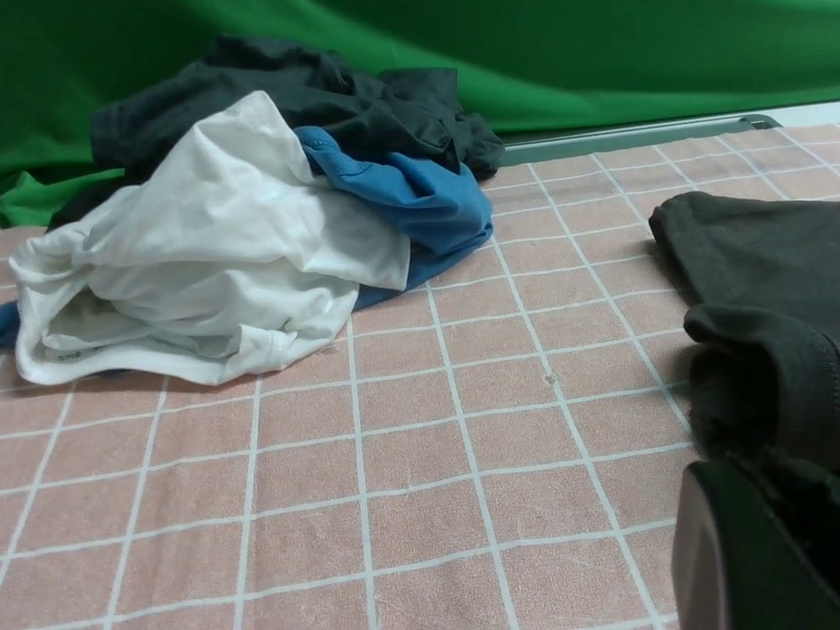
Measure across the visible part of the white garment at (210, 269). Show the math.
True size ≈ 18.0 cm
Edge pixels: (45, 384), (330, 186)
Size in pixels = √((330 - 45)² + (384 - 186)²) = 347 px
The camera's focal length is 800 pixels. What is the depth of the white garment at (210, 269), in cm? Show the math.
Depth = focal length · true size / size in pixels = 800 · 18.0 / 347 = 41.5 cm
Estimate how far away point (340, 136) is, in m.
0.447
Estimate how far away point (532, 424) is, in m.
0.361
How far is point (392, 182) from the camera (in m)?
0.434
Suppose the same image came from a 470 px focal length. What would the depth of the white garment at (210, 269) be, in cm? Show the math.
Depth = focal length · true size / size in pixels = 470 · 18.0 / 347 = 24.4 cm
